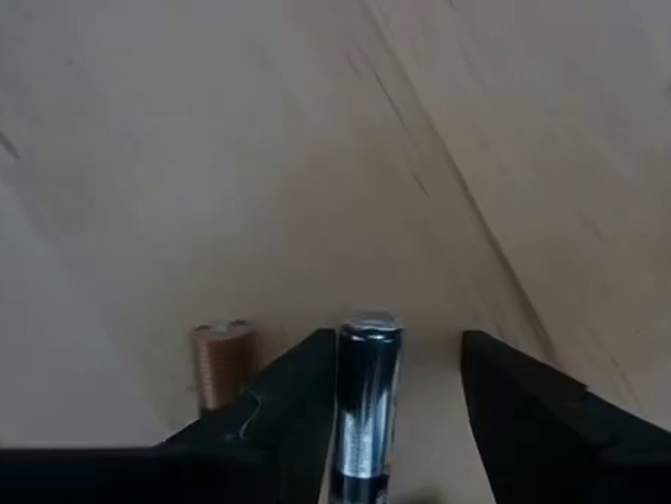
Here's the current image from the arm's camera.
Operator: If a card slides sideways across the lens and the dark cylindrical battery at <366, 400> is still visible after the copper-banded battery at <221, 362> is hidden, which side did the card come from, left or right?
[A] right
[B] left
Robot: B
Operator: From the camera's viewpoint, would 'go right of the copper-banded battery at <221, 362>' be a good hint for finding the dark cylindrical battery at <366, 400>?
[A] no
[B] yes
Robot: B
